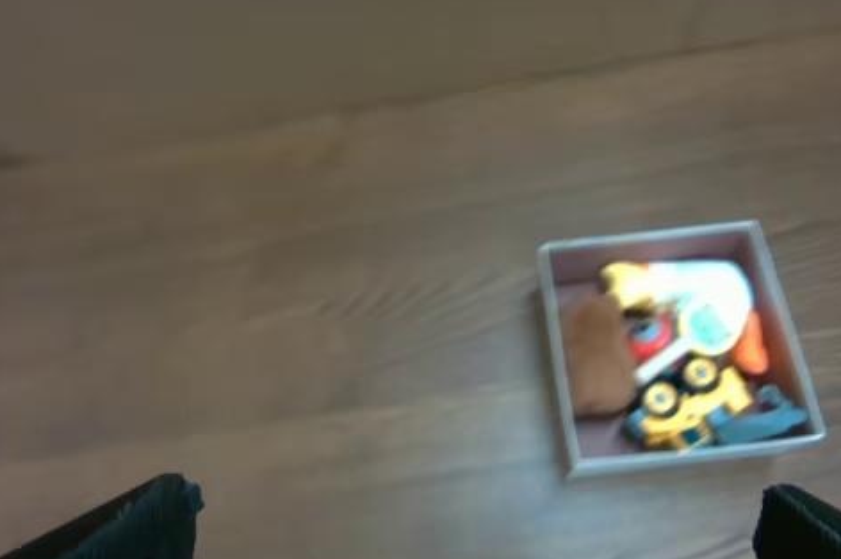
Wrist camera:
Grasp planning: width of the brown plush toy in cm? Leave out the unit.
5.1
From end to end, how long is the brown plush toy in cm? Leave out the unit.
10.3
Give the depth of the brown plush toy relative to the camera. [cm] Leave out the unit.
47.8
